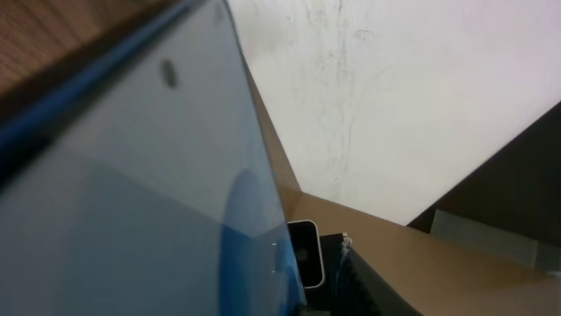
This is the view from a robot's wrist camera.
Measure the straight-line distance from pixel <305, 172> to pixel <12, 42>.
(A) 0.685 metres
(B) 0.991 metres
A
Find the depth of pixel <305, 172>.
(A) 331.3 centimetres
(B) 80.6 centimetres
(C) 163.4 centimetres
B
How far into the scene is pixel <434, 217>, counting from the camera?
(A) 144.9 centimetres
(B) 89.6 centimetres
B
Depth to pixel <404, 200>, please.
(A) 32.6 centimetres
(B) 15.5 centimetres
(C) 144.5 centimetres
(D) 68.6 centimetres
D
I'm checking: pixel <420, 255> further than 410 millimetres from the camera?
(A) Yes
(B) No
A
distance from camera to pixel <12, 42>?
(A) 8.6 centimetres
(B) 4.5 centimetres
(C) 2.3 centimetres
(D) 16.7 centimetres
D
